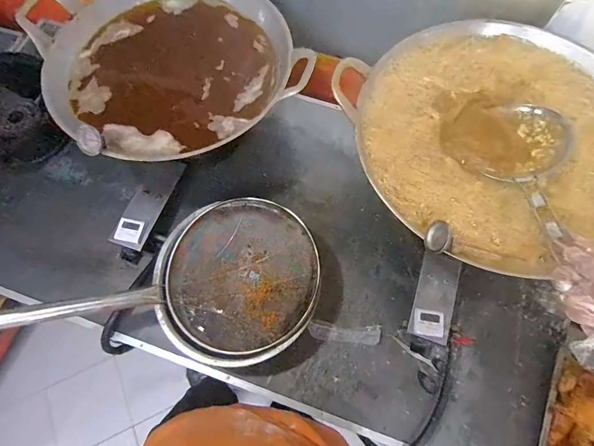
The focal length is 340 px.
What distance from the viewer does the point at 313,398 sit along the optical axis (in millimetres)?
726

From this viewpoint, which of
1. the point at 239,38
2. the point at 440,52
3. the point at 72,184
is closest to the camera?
the point at 440,52

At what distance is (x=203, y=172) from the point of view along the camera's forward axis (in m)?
0.86

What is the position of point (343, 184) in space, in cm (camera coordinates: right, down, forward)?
(12.7, -10.6, 93.2)

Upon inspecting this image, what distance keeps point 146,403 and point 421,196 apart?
4.796ft

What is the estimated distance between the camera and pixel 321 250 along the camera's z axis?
2.806ft

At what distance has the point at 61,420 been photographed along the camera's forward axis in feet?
4.61

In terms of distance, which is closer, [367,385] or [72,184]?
[367,385]

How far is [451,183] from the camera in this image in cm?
60.4

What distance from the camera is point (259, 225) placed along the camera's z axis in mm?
753

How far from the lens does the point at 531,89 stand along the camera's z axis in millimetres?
682

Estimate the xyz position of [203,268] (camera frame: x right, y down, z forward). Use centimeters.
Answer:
(-20.6, 10.0, 74.5)

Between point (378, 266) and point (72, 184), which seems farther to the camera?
point (72, 184)

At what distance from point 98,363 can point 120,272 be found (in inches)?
35.65

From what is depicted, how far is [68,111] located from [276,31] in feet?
1.52

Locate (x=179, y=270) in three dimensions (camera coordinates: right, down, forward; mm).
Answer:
(-253, 102, 733)

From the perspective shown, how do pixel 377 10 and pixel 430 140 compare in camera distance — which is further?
pixel 377 10

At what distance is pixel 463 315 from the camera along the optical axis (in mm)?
815

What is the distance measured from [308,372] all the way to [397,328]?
0.23 meters

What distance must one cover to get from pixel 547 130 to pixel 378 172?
31.7 centimetres

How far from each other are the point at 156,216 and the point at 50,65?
37.2 cm

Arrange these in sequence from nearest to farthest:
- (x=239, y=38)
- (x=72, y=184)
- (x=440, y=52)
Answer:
(x=440, y=52) < (x=239, y=38) < (x=72, y=184)

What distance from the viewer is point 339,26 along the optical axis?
868 mm
